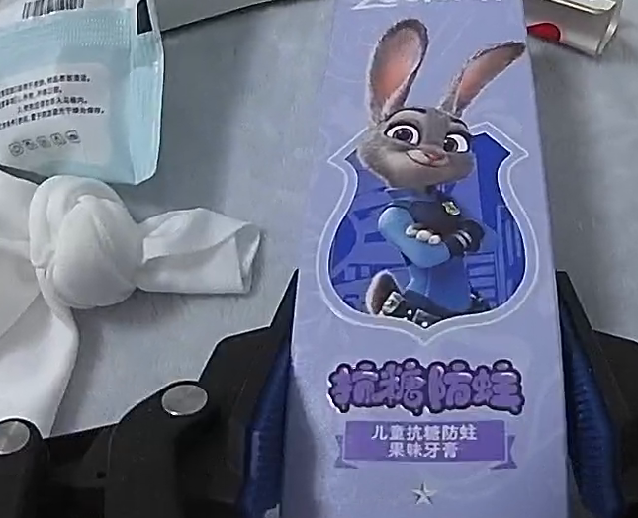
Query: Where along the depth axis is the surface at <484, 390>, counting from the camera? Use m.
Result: 0.089 metres
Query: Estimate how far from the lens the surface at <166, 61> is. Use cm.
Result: 18.0 centimetres
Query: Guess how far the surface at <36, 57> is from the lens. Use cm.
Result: 14.4 centimetres
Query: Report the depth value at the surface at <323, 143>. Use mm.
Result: 114 millimetres
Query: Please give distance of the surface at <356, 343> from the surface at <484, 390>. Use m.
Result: 0.021 metres
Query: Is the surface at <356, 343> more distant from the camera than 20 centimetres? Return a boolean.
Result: false
